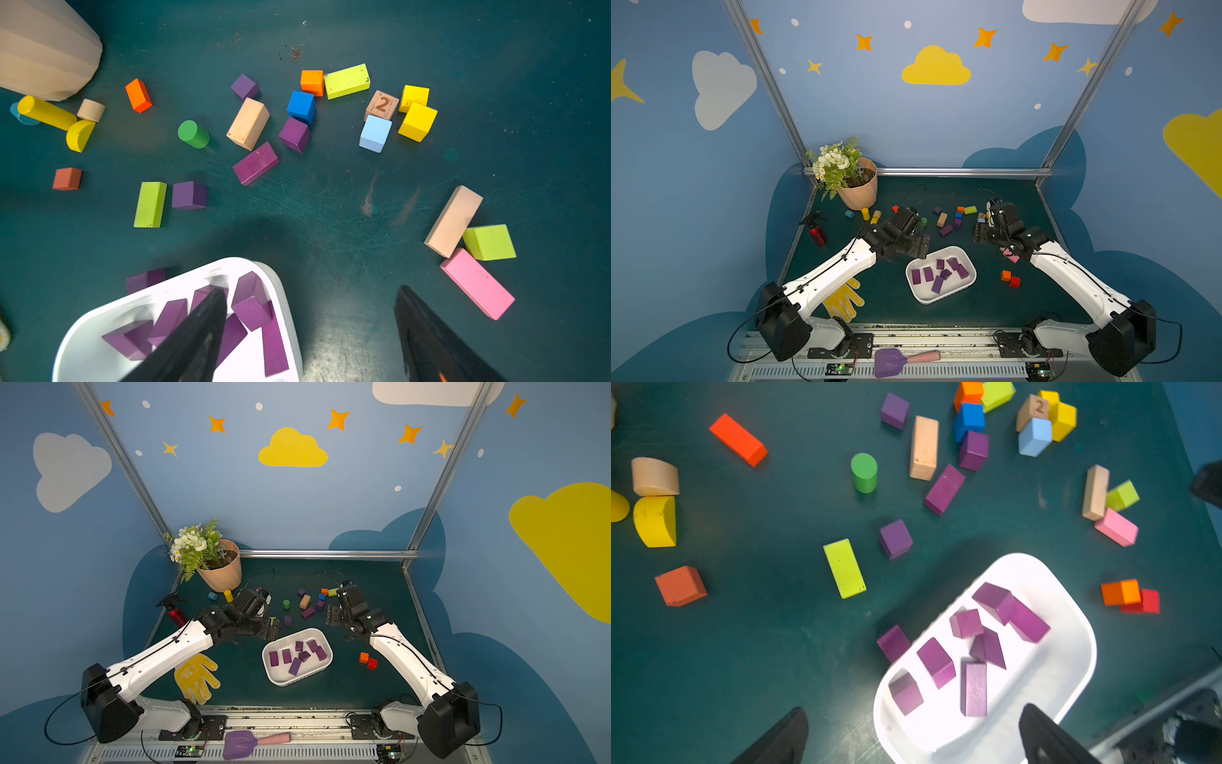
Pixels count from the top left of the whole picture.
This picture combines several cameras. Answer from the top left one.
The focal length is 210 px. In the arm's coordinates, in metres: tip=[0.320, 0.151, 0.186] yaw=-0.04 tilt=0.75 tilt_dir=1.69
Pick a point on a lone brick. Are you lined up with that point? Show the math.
Lone brick: pixel (147, 279)
Spot straight below the gripper: (327, 269)
Gap right in the picture ≈ -0.223 m
Gap up in the picture ≈ -0.014 m
Picture right, in the arm's axes = (cos(yaw), sin(yaw)) = (cos(-0.04), sin(-0.04)) = (0.999, -0.040)
Picture up, in the arm's axes = (-sin(yaw), cos(yaw)) = (0.040, 0.999)
Move = gap right × picture right + gap up × picture up = -0.223 × (0.999, -0.040) + (-0.014) × (0.040, 0.999) = (-0.223, -0.005) m
New position = tip + move = (0.320, 0.151) + (-0.223, -0.005) = (0.097, 0.146) m
Distance to move = √((-0.223)² + (-0.005)²) = 0.223 m
Lined up (within 0.02 m)? 0.223 ≥ 0.02, so no
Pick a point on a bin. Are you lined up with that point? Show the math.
Bin: pixel (86, 347)
Spot straight below the gripper: (327, 269)
Gap right in the picture ≈ -0.266 m
Gap up in the picture ≈ -0.077 m
Picture right, in the arm's axes = (cos(yaw), sin(yaw)) = (cos(-0.04), sin(-0.04)) = (0.999, -0.040)
Picture up, in the arm's axes = (-sin(yaw), cos(yaw)) = (0.040, 0.999)
Move = gap right × picture right + gap up × picture up = -0.266 × (0.999, -0.040) + (-0.077) × (0.040, 0.999) = (-0.269, -0.066) m
New position = tip + move = (0.320, 0.151) + (-0.269, -0.066) = (0.051, 0.085) m
Distance to move = √((-0.269)² + (-0.066)²) = 0.277 m
Lined up (within 0.02 m)? 0.277 ≥ 0.02, so no
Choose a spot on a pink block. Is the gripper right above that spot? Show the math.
Pink block: pixel (477, 284)
Spot straight below the gripper: (327, 269)
Gap right in the picture ≈ 0.155 m
Gap up in the picture ≈ -0.011 m
Picture right, in the arm's axes = (cos(yaw), sin(yaw)) = (cos(-0.04), sin(-0.04)) = (0.999, -0.040)
Picture up, in the arm's axes = (-sin(yaw), cos(yaw)) = (0.040, 0.999)
Move = gap right × picture right + gap up × picture up = 0.155 × (0.999, -0.040) + (-0.011) × (0.040, 0.999) = (0.154, -0.017) m
New position = tip + move = (0.320, 0.151) + (0.154, -0.017) = (0.474, 0.134) m
Distance to move = √(0.154² + (-0.017)²) = 0.155 m
Lined up (within 0.02 m)? 0.155 ≥ 0.02, so no
